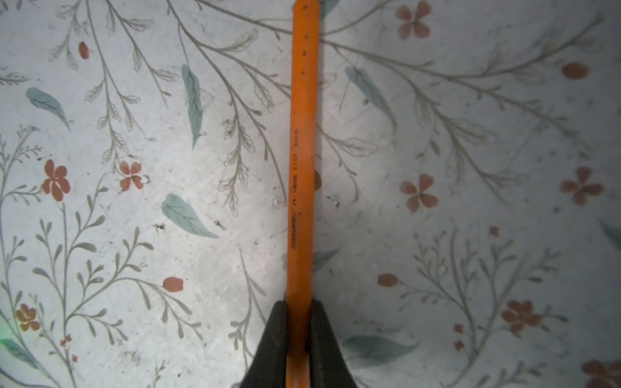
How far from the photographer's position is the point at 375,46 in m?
0.09

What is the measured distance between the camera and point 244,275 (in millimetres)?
101

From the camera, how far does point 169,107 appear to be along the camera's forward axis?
0.335ft

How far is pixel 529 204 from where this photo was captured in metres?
0.08

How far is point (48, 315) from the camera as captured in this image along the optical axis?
0.12m

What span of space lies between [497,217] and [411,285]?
4.1 centimetres

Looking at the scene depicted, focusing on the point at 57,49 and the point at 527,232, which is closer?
the point at 527,232

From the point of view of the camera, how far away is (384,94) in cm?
8.7

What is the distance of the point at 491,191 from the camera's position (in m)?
0.08

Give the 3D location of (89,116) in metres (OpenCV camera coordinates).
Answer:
(-0.106, -0.034, 0.109)

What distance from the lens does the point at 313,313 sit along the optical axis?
8.4 centimetres

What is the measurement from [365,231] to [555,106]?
0.08m

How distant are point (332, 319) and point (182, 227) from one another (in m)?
0.08

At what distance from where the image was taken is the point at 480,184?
0.08 metres

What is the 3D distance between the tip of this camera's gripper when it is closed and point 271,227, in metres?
0.04

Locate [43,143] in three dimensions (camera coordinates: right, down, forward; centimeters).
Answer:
(-13.5, -2.3, 11.5)

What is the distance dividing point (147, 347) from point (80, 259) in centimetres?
5.7

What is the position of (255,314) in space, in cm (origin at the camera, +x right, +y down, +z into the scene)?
(-2.1, 5.5, 10.1)

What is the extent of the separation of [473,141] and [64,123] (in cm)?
19.1

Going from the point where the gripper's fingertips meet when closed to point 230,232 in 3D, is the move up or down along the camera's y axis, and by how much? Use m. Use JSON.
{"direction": "up", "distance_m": 0.032}

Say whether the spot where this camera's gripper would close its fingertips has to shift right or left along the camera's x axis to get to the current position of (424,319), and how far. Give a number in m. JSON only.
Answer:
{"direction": "right", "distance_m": 0.053}

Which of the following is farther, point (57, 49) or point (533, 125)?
point (57, 49)

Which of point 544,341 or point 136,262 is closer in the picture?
point 544,341

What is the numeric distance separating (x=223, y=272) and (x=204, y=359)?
1.70 inches

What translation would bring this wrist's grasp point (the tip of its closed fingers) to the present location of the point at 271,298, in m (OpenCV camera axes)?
(-0.012, -0.004, 0.005)
